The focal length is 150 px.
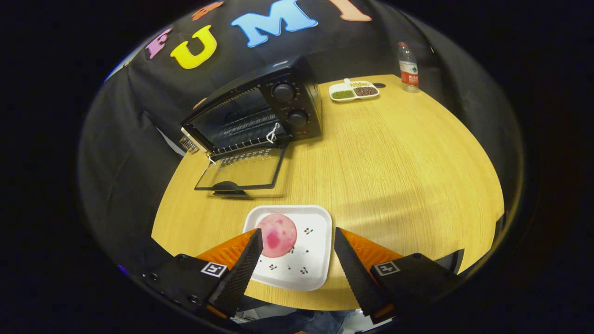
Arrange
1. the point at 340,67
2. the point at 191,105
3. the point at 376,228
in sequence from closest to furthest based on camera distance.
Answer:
the point at 376,228
the point at 340,67
the point at 191,105

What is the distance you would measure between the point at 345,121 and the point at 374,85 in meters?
0.272

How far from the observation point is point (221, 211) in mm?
293

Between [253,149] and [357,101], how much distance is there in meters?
0.318

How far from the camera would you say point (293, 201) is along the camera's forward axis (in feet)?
0.818

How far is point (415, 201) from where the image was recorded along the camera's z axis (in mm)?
168

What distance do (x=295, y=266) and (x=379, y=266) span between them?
0.157 m

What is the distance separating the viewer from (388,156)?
0.230m

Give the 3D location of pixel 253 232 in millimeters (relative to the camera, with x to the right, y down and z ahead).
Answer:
(-48, 72, 132)

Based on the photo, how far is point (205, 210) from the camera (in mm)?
313

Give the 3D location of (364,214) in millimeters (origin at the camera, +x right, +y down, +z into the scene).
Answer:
(91, 74, 192)

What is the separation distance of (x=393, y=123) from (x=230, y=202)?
1.355 feet

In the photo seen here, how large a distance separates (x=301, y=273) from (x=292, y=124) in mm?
300

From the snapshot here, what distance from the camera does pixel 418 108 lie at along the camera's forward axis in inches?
10.40

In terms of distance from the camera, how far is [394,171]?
0.210 m

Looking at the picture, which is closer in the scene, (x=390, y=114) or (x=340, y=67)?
(x=390, y=114)

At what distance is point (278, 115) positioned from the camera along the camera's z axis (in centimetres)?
27.3

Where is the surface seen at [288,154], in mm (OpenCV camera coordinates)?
(-28, -37, 321)

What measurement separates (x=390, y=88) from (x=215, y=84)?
0.811 meters

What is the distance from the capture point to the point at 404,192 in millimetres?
184

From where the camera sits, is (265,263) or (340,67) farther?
(340,67)

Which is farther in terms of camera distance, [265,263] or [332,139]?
[332,139]

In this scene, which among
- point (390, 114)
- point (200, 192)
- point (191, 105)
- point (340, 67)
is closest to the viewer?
point (390, 114)
